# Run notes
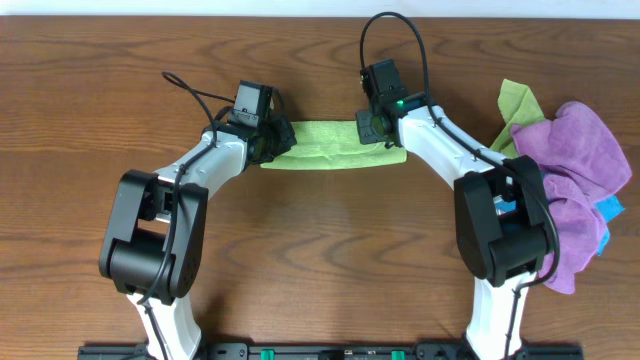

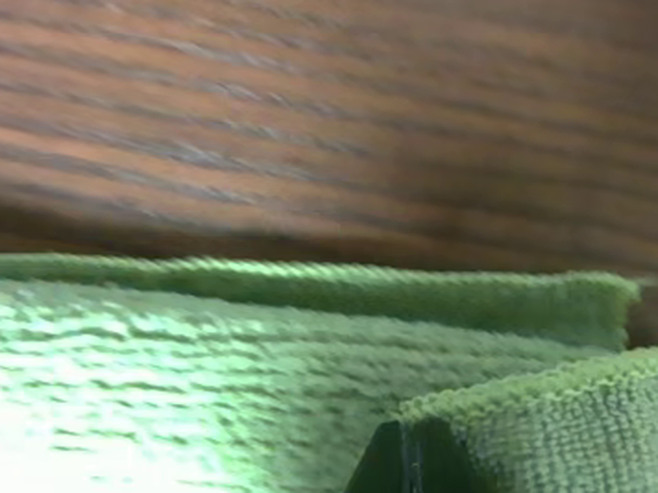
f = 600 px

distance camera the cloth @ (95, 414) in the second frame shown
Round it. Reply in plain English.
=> The depth is 11 centimeters.
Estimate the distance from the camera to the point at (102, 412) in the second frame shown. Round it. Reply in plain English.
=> Roughly 11 centimeters from the viewpoint.
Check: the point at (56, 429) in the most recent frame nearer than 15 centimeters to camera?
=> yep
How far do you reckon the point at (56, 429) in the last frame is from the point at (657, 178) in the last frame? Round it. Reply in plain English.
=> About 13 centimeters, straight-line.
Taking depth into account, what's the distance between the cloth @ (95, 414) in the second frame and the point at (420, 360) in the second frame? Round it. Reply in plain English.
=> Just about 6 centimeters.
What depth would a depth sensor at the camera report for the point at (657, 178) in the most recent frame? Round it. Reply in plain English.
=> Roughly 12 centimeters.
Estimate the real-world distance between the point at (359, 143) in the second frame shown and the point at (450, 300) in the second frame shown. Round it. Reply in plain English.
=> That's roughly 4 centimeters.
